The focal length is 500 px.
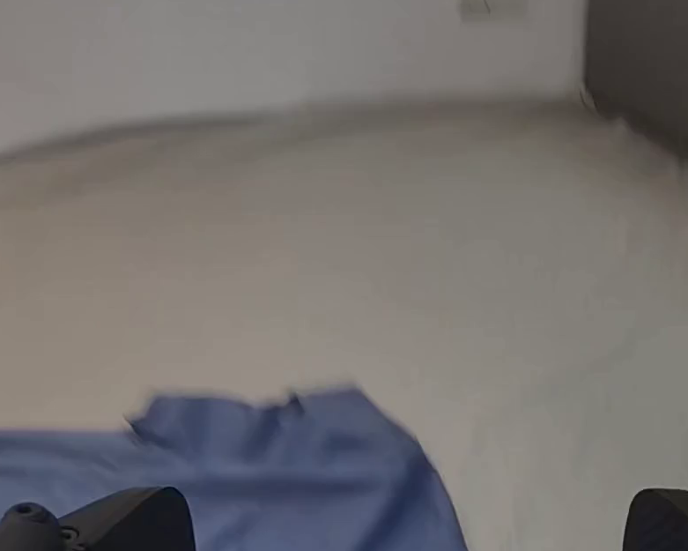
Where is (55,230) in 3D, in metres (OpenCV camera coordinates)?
(-0.482, -0.072, 0.749)

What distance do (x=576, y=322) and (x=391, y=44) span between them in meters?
0.901

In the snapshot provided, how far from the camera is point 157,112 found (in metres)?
1.156

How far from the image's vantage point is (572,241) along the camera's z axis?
1.927ft

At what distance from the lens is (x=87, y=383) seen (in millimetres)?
455

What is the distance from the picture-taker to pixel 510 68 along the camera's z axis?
116.6 cm

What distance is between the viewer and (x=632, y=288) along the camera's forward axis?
1.633 feet

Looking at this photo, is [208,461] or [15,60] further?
[15,60]

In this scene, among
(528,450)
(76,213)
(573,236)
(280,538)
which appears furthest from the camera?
(76,213)

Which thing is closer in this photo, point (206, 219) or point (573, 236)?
point (573, 236)

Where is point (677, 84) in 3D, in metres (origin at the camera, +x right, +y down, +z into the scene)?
(0.632, -0.374, 0.769)

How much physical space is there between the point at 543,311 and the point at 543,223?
0.192 meters

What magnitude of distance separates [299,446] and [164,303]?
0.946 feet

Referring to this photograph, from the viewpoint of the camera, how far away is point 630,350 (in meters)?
0.422

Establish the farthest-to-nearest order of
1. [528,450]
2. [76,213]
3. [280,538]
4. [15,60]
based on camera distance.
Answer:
[15,60], [76,213], [528,450], [280,538]

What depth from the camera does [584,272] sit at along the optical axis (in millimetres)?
531

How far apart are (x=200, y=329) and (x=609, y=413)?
0.402 meters

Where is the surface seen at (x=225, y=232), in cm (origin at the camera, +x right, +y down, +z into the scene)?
(-16.4, -5.9, 68.0)

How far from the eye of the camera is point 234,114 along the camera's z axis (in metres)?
1.181

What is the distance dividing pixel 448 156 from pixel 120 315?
593 mm

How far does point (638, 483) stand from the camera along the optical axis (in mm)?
308

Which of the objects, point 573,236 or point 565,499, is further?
point 573,236

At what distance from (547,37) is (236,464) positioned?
1.237m
